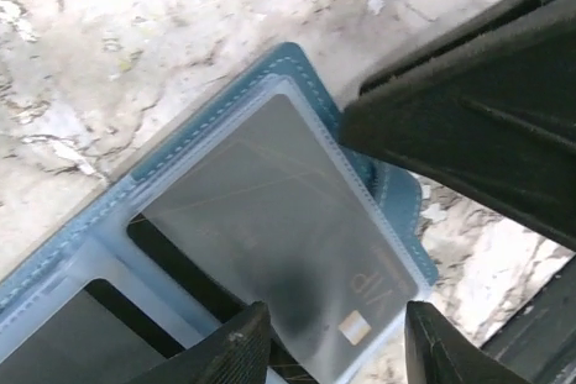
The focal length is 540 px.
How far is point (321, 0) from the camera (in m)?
0.16
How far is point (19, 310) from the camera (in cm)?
11.8
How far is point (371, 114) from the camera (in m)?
0.14
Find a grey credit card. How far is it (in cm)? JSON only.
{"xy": [265, 214], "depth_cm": 14.7}
